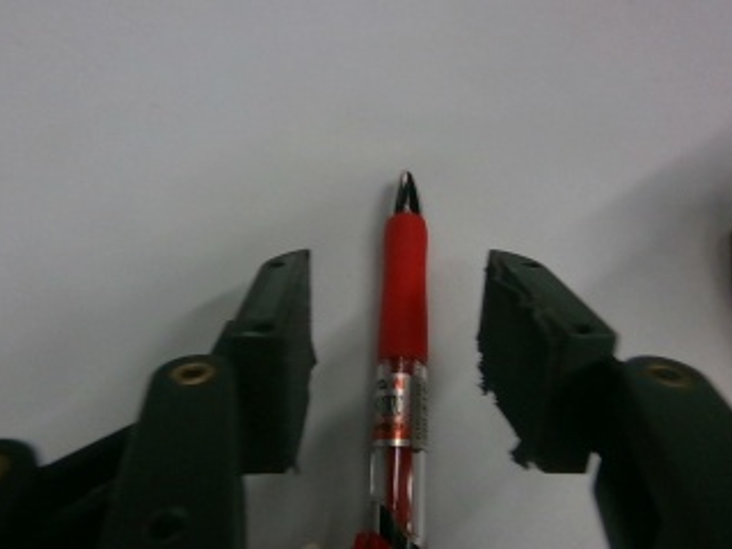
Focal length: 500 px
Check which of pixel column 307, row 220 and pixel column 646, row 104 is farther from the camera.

Pixel column 646, row 104

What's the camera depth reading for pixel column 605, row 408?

7.3 centimetres

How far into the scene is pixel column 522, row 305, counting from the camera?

8.2 centimetres

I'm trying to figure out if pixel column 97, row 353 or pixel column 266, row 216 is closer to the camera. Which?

Pixel column 97, row 353

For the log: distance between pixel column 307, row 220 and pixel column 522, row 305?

7.1 centimetres

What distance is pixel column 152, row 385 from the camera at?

6.6 centimetres

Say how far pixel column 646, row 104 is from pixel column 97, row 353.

18.8 centimetres

